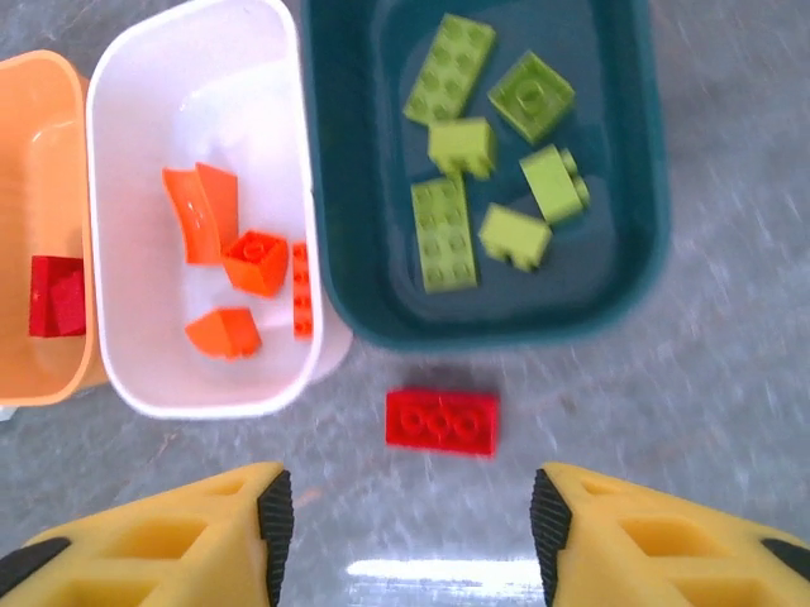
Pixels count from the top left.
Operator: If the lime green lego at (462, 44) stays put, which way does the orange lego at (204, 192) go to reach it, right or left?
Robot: Right
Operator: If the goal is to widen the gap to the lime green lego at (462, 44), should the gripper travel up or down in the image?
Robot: Down
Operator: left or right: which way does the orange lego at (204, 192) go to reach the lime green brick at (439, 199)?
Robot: Right
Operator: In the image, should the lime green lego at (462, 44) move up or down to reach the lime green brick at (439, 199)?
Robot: Down
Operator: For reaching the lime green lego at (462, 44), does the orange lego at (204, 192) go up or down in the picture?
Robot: Up
